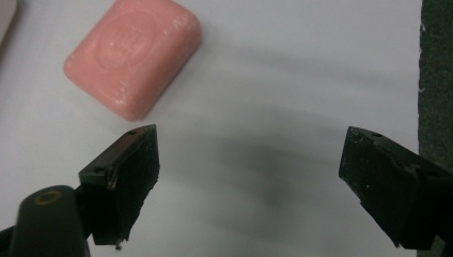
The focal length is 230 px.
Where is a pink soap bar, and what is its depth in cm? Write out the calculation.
Pixel: (123, 64)
Endpoints: (99, 23), (172, 77)
Apparent size = sqrt((172 - 99)^2 + (77 - 23)^2) = 91 px
Actual size ≈ 5.5 cm
Depth = focal length * actual size / apparent size = 230 * 5.5 / 91 = 13.9 cm
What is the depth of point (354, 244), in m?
0.142
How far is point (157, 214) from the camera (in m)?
0.148
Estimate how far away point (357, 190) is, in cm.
8.7
